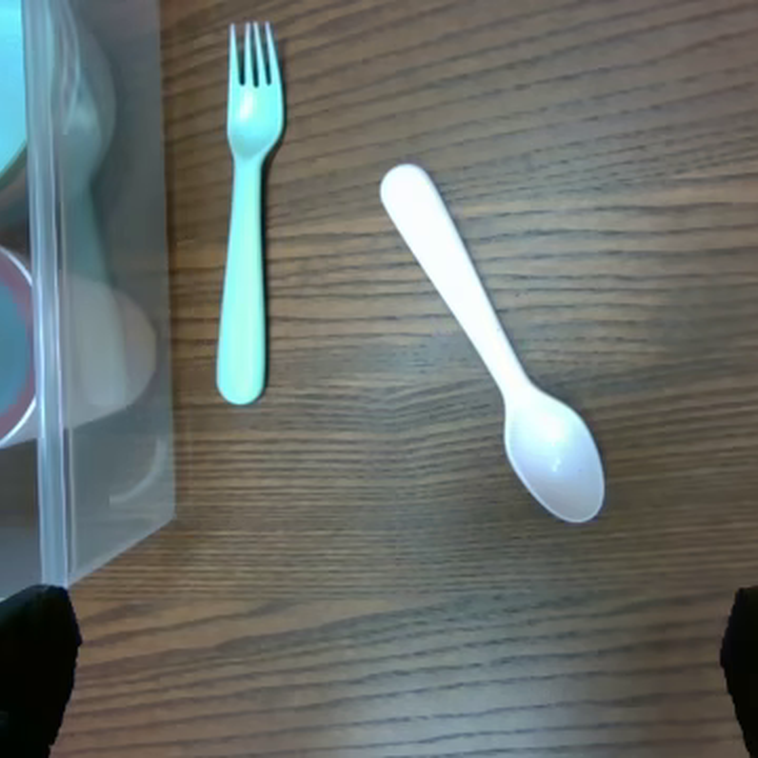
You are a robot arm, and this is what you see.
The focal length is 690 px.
### Is my end effector aligned on the white spoon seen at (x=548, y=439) inside 3.9 centimetres?
(A) Yes
(B) No
B

### How far ahead, along the approach direction, is the white spoon from the gripper fingers?
(A) 32.3 centimetres
(B) 64.3 centimetres
(C) 16.2 centimetres
(D) 128.2 centimetres
C

